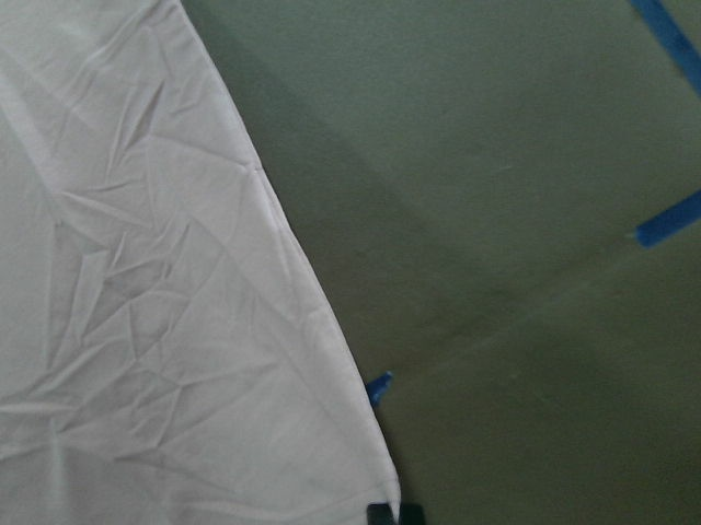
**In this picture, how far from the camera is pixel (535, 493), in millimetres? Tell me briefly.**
In camera coordinates, pixel (535, 493) has a depth of 231 mm.

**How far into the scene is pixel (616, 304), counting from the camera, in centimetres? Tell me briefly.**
From where the picture was taken, pixel (616, 304) is about 23 cm away.

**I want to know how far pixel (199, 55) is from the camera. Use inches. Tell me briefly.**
In camera coordinates, pixel (199, 55) has a depth of 11 in.

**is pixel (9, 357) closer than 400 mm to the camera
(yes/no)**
Yes.

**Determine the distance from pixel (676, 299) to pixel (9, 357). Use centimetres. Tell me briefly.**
The direct distance between pixel (676, 299) and pixel (9, 357) works out to 34 cm.

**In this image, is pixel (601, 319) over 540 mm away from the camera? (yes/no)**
No.

